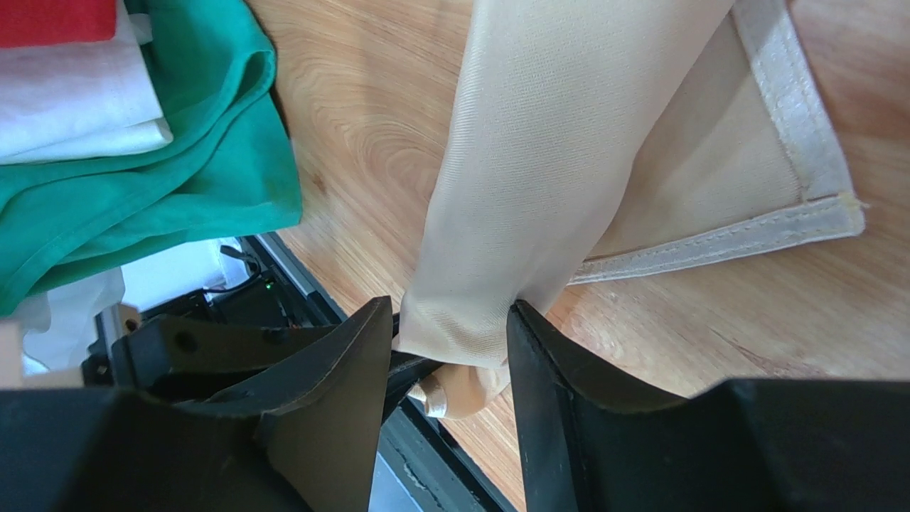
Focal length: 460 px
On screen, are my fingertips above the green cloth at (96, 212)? no
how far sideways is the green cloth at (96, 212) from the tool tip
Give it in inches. 8.1 left
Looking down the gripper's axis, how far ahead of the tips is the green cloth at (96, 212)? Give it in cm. 10.5
